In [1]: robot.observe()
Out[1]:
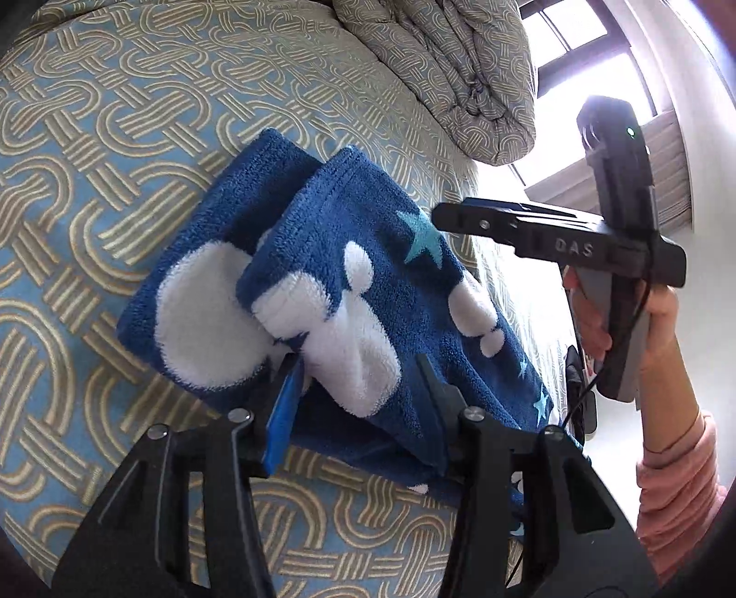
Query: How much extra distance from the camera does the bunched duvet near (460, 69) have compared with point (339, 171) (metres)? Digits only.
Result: 0.314
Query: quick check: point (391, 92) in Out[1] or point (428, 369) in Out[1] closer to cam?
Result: point (428, 369) in Out[1]
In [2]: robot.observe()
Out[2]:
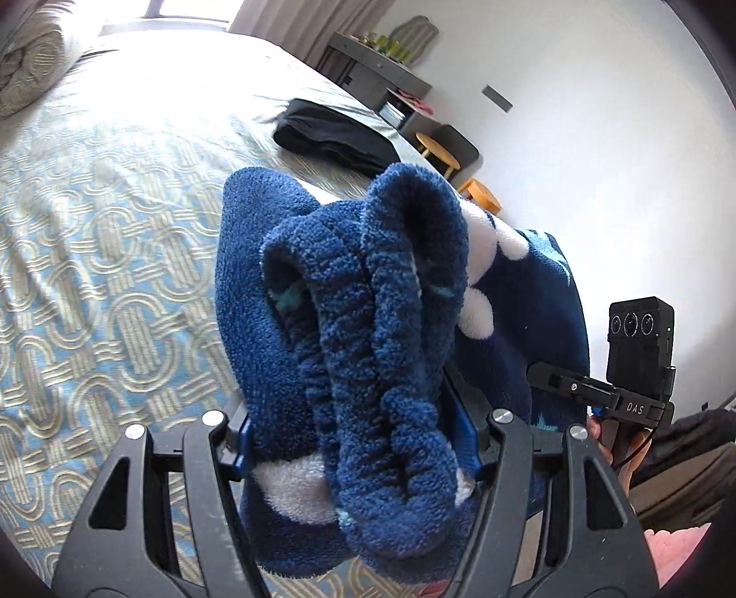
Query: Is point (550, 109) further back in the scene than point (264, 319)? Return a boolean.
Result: True
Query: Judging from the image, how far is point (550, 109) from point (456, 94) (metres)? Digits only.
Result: 0.770
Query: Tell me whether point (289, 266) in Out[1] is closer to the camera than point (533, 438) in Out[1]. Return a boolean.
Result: False
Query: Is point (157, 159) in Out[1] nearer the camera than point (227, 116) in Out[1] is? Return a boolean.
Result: True
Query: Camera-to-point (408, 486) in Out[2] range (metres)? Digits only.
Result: 0.064
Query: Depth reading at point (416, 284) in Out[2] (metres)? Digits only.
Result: 0.075
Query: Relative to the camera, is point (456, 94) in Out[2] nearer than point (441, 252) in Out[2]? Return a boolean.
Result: False
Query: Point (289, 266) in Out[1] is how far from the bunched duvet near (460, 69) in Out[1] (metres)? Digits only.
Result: 0.694
